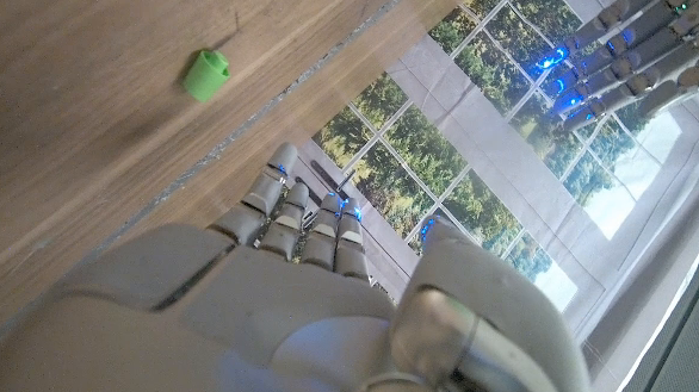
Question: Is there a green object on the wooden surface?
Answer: Yes, there is

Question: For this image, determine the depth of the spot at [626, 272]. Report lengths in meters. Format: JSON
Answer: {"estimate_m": 0.655}

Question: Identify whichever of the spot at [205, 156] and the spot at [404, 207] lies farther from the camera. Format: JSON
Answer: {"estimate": "spot at [404, 207]"}

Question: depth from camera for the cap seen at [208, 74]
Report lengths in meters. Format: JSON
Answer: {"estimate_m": 0.167}

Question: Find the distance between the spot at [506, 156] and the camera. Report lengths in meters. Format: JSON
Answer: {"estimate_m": 0.636}

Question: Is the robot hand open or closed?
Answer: Open, nothing gripped

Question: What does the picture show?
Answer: A grey robotic hand with blue lights reaches over a wood-look surface with a small green object, beside a printed scene of windows and trees, with another robotic hand at the upper right.

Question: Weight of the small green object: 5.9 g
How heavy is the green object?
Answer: The green object weighs 5.9 g.

